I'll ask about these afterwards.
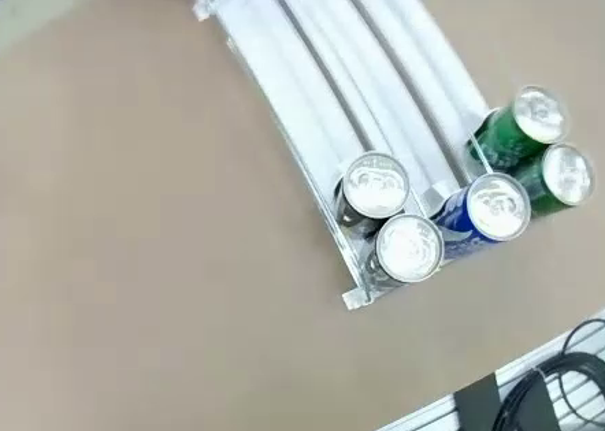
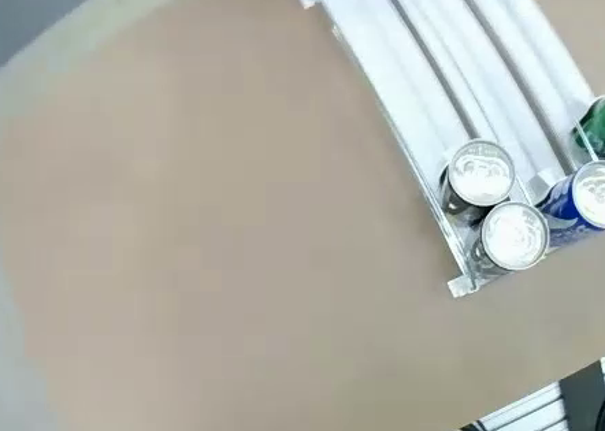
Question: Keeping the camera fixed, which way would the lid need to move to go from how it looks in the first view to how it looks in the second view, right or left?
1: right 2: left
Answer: 1

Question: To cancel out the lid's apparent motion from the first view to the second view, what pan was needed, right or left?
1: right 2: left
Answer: 1

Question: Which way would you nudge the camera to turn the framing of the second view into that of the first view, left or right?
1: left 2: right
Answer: 2

